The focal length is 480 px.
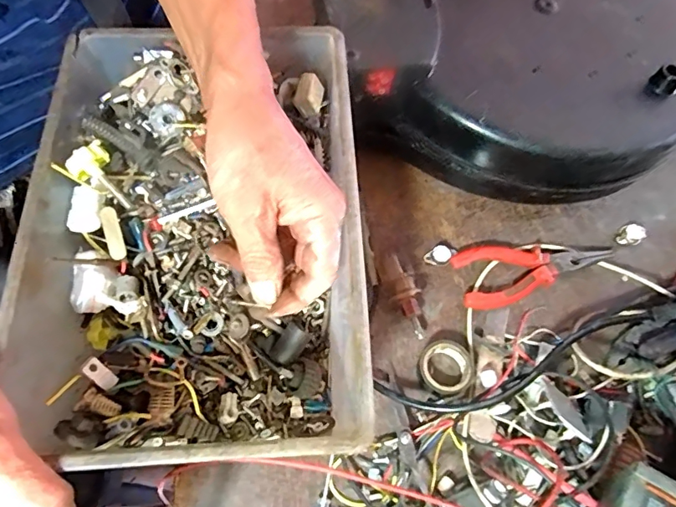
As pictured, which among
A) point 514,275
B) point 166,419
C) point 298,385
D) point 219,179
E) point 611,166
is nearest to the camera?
point 219,179

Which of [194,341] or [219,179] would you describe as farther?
[194,341]

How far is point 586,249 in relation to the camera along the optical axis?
0.454m

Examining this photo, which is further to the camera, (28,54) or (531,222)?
(531,222)

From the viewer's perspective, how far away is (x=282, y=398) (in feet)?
1.189

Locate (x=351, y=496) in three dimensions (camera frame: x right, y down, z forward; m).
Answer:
(0.010, 0.180, 0.358)

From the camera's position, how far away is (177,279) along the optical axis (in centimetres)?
33.5

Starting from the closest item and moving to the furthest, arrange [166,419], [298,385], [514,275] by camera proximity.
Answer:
[166,419] < [298,385] < [514,275]

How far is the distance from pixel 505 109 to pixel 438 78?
0.061 meters

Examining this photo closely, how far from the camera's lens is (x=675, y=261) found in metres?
0.456

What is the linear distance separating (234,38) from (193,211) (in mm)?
125

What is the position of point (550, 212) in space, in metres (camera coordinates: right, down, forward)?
(0.210, -0.040, 0.478)

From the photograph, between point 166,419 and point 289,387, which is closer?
point 166,419

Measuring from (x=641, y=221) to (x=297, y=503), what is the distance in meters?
0.411

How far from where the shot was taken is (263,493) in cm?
35.6

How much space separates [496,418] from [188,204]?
0.281 m

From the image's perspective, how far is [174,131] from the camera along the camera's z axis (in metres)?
0.334

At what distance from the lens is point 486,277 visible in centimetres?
44.5

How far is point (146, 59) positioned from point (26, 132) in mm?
114

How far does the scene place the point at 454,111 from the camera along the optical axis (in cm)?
38.7

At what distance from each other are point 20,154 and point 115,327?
16.1 centimetres

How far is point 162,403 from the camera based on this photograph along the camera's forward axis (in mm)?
312

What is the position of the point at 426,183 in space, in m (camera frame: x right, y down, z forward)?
(0.089, -0.071, 0.488)
